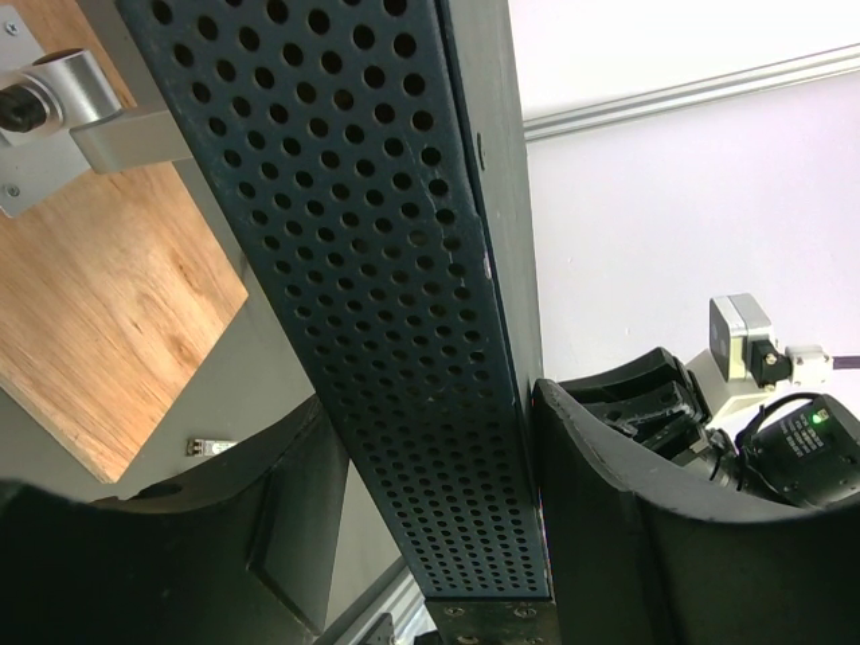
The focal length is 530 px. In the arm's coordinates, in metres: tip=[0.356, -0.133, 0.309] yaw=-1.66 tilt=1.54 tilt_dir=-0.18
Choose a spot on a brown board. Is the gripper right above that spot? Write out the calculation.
Brown board: at (121, 289)
Spot straight below the gripper: left of the picture
Offset right in the picture: about 0.078 m
Offset up in the picture: about 0.164 m
Picture right, in the arm's axes = (cos(yaw), sin(yaw)) = (cos(-1.66), sin(-1.66)) = (-0.089, -0.996)
Picture up, in the arm's axes = (-sin(yaw), cos(yaw)) = (0.996, -0.089)
Move = offset right * picture right + offset up * picture up = 0.078 * (-0.089, -0.996) + 0.164 * (0.996, -0.089) = (0.156, -0.092) m
Goal = tip + move = (0.356, -0.133) + (0.156, -0.092) = (0.512, -0.225) m
Length of the move = sqrt(0.156^2 + (-0.092)^2) = 0.181 m
Lined up (within 0.02 m)? 0.181 >= 0.02, so no
